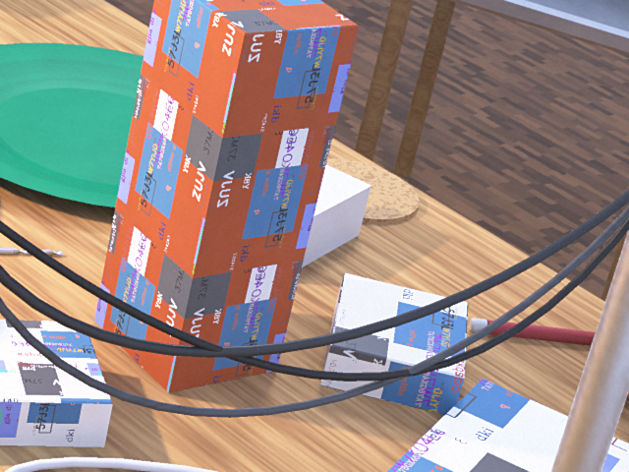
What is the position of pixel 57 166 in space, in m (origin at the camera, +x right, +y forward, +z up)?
(-0.161, 1.226, 0.043)

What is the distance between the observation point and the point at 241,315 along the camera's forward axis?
1030 millimetres

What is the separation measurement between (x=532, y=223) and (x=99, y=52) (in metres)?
1.727

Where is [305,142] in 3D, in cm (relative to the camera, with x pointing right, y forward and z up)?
(-0.5, 99.5, 4.8)

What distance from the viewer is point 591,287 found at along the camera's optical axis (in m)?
2.876

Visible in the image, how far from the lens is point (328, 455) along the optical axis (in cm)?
100.5

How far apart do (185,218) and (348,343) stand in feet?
0.414

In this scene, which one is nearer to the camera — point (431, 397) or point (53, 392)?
point (53, 392)

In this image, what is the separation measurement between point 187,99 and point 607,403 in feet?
0.918

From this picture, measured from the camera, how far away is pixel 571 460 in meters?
0.838

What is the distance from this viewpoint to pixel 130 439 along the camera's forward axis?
38.58 inches

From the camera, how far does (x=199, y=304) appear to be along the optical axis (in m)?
1.006

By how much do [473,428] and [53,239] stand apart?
0.916ft

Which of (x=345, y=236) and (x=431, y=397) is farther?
(x=345, y=236)

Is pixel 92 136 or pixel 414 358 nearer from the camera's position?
pixel 414 358

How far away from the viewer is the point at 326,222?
118.8 cm

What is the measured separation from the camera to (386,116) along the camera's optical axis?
10.787 feet
